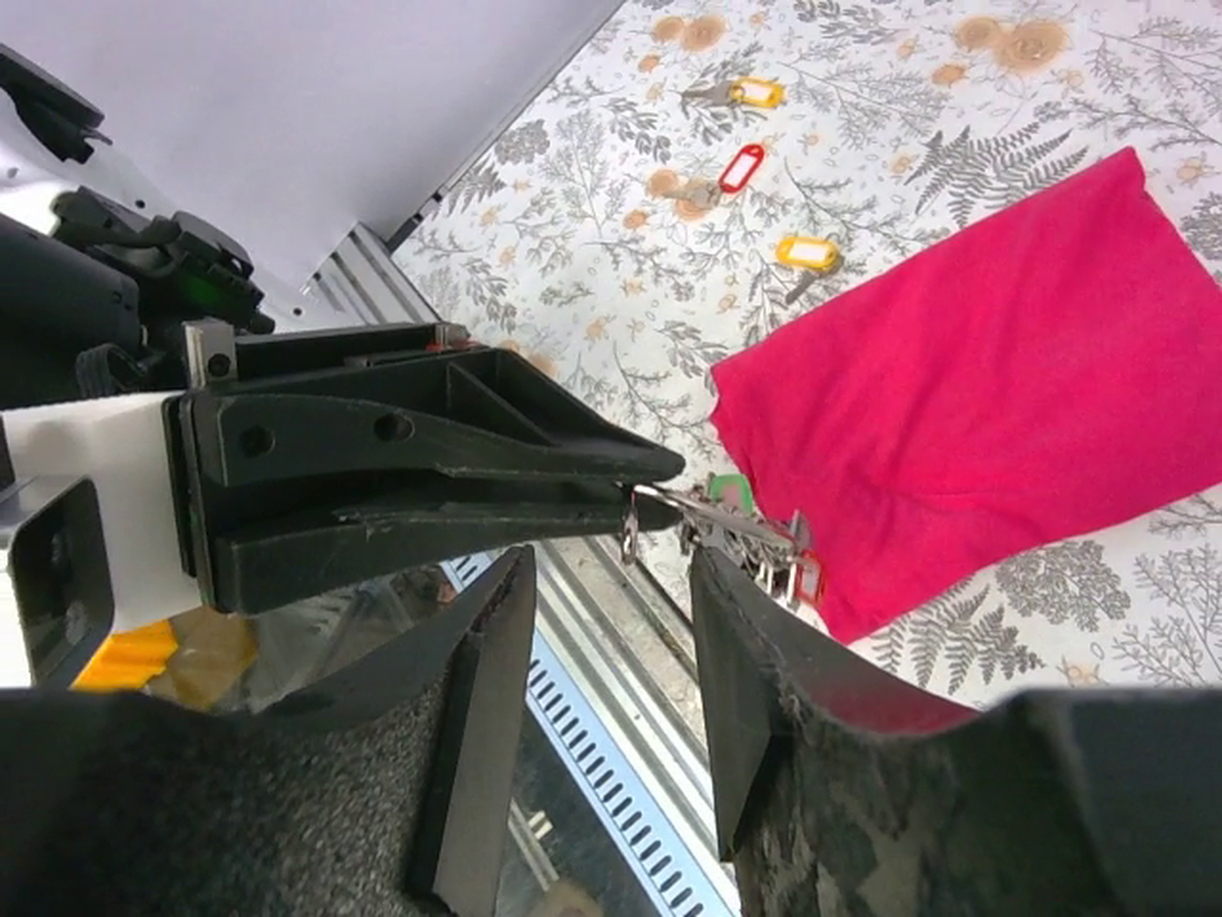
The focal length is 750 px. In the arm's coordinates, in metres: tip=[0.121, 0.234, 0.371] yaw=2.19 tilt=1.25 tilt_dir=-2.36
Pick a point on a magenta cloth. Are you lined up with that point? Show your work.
Magenta cloth: pixel (1007, 396)
Where the gripper would land, going straight down: (878, 673)
Offset right in the image ≈ 0.097 m
Offset up in the image ≈ 0.160 m
Image right, in the arm's axes = (cos(yaw), sin(yaw)) = (cos(2.19), sin(2.19)) = (-0.580, 0.814)
Image up, in the arm's axes = (-sin(yaw), cos(yaw)) = (-0.814, -0.580)
Move = offset right · image right + offset up · image up = 0.097 · (-0.580, 0.814) + 0.160 · (-0.814, -0.580) = (-0.186, -0.014) m
New position = tip + move = (0.121, 0.234) + (-0.186, -0.014) = (-0.065, 0.220) m
Distance to move = √((-0.186)² + (-0.014)²) = 0.187 m
Lined up (within 0.02 m)? 0.187 ≥ 0.02, so no
